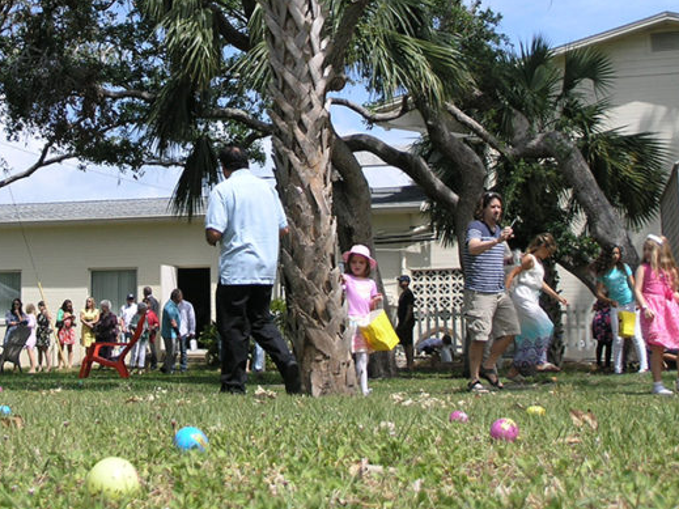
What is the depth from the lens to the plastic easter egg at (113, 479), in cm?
293.4
